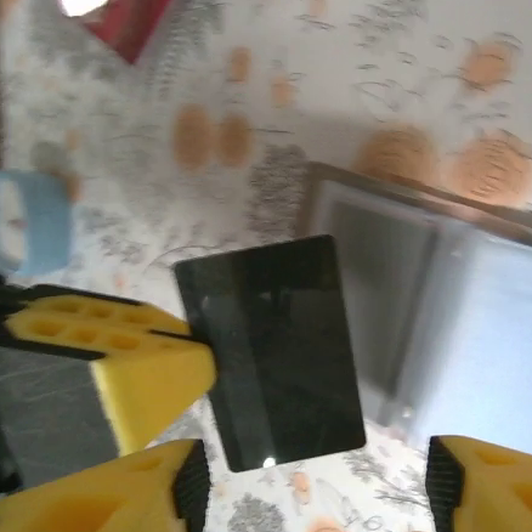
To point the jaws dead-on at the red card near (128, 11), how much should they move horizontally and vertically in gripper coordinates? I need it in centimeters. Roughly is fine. 11 centimeters to the left; 10 centimeters up
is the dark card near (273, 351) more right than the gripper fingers no
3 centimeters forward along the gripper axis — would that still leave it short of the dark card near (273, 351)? yes
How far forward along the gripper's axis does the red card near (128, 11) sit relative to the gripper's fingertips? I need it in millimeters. approximately 252 millimeters
